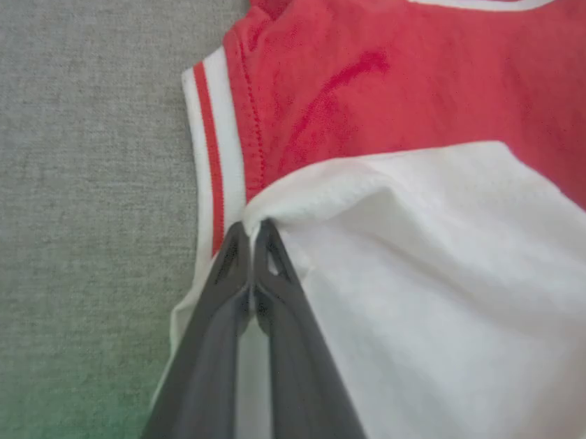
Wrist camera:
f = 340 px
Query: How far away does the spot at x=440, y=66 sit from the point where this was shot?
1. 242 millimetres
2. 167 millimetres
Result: 2.
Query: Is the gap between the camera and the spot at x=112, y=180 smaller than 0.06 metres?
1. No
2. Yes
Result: 1.
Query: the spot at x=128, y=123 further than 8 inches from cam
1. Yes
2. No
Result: 2.
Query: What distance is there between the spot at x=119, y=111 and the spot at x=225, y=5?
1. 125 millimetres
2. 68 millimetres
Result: 2.
